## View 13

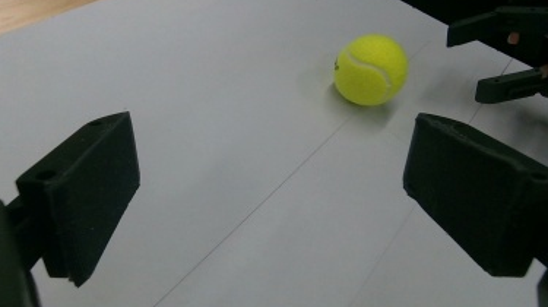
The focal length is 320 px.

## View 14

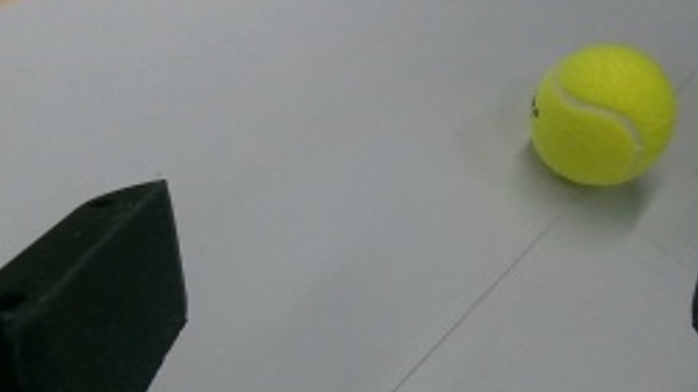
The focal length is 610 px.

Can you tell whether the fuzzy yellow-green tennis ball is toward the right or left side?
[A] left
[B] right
[B] right
